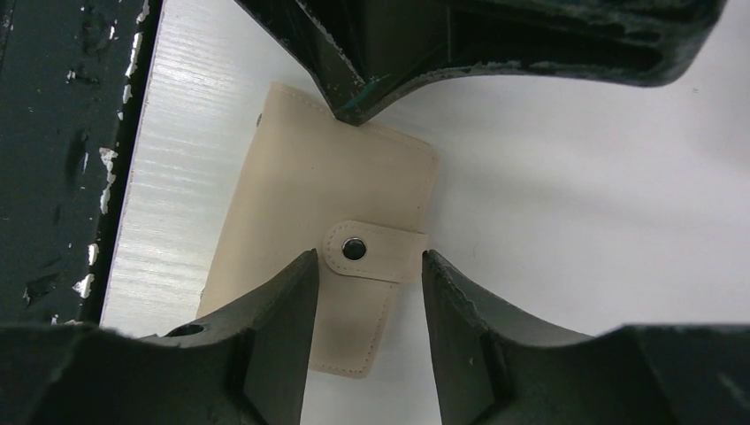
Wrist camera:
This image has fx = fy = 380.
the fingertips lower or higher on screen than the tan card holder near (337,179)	lower
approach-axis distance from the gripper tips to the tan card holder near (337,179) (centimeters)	2.4
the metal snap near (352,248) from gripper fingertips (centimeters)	0.7
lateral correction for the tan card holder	left
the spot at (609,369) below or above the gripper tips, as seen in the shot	below
